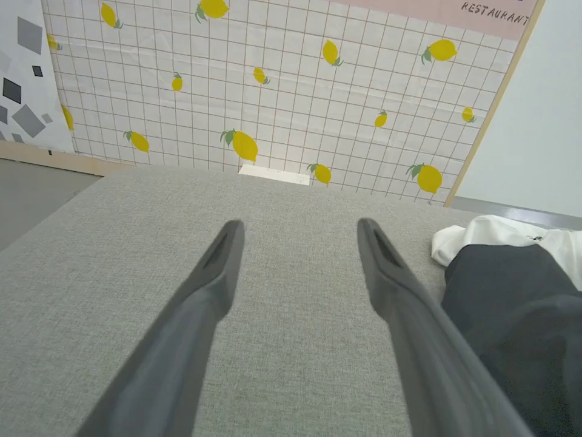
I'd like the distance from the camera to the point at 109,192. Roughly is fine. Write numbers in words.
Thirty-six centimetres
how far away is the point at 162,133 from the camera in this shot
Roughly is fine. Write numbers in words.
Ninety-two centimetres
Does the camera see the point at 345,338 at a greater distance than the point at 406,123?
No
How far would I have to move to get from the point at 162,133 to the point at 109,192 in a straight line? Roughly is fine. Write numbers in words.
Sixty-three centimetres
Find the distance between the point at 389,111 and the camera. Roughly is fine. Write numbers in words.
Eighty-three centimetres
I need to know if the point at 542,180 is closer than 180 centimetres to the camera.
Yes
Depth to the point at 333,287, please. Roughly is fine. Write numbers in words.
Twenty-six centimetres
